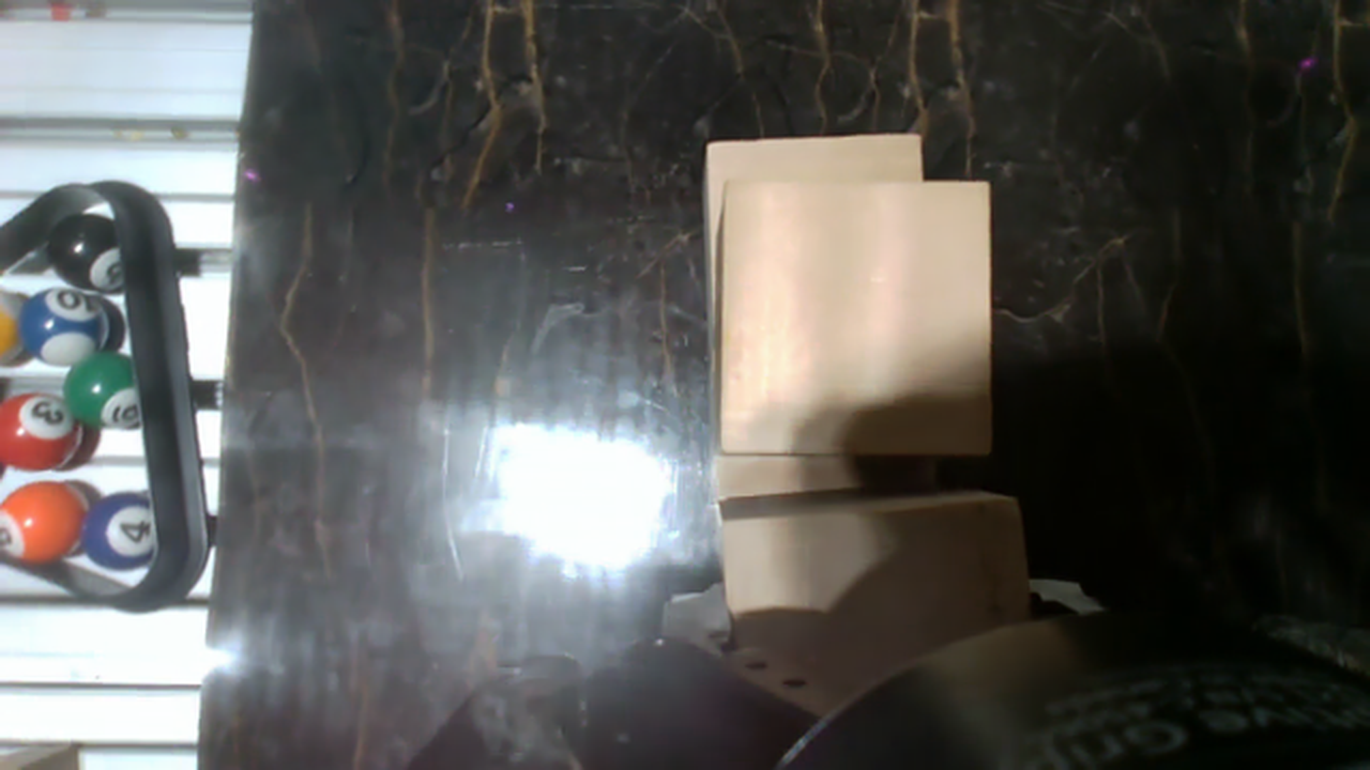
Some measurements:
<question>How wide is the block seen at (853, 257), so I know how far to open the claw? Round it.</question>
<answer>0.06 m</answer>
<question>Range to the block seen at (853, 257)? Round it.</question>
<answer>0.21 m</answer>
